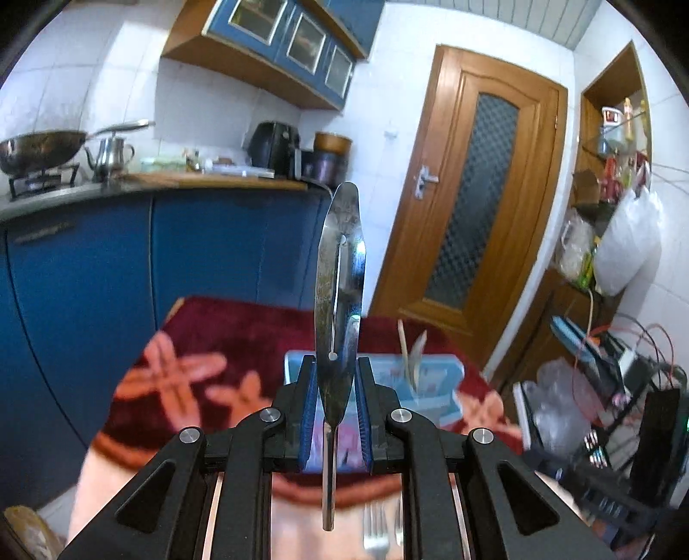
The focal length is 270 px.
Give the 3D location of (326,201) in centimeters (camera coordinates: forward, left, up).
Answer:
(127.3, 6.4, 46.5)

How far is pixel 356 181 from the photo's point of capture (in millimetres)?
1515

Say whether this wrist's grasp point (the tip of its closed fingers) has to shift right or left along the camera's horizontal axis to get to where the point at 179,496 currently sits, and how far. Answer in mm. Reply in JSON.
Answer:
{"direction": "left", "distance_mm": 39}

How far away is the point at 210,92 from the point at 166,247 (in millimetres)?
874

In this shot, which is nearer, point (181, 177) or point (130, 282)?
point (130, 282)

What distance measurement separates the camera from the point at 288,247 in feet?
3.699

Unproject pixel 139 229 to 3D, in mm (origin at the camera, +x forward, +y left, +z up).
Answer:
(477, 463, 151)

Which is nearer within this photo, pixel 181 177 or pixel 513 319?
pixel 181 177

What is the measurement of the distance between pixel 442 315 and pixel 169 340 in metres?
1.439

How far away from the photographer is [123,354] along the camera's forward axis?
1.714 feet

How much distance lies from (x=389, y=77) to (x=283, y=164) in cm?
93.0

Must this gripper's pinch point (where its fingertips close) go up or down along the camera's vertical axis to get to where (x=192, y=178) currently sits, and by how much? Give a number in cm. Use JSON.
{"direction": "up", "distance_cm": 31.6}

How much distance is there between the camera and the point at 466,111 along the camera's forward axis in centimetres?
106.4

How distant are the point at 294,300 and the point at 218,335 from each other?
99.5 cm

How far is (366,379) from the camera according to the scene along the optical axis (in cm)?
10.5

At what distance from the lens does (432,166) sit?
4.052ft

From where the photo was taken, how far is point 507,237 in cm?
123.2

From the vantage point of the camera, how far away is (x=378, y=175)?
1.450 metres

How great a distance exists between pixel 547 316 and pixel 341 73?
1592 mm

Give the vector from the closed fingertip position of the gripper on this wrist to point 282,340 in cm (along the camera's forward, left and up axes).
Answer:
(28.6, 9.0, -3.8)

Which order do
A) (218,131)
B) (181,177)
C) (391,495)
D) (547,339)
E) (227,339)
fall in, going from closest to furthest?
(391,495) → (227,339) → (181,177) → (547,339) → (218,131)

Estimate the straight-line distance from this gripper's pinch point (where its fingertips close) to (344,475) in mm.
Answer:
179

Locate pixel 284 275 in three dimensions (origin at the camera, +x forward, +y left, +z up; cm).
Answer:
(119.0, 24.5, 8.8)

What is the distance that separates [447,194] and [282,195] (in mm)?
873

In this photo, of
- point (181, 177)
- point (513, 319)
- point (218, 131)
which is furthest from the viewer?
point (513, 319)

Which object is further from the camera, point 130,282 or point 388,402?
point 130,282

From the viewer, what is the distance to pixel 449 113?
43.14 inches
